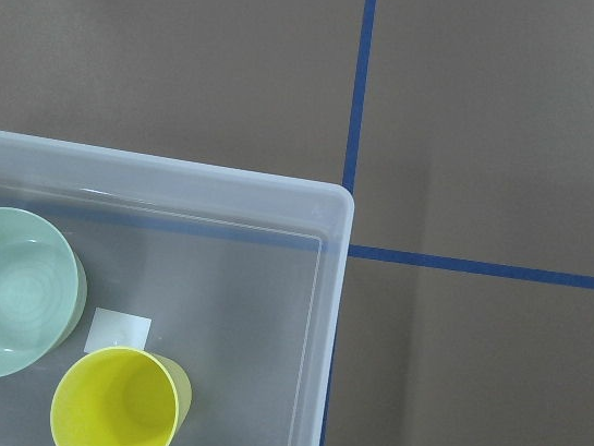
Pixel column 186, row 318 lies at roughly 40.2 cm from the camera.
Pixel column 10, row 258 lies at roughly 41.5 cm from the camera.
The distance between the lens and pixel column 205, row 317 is 40.2 cm.
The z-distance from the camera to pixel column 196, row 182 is 35.1 cm.
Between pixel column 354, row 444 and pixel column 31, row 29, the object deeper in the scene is pixel column 31, row 29.
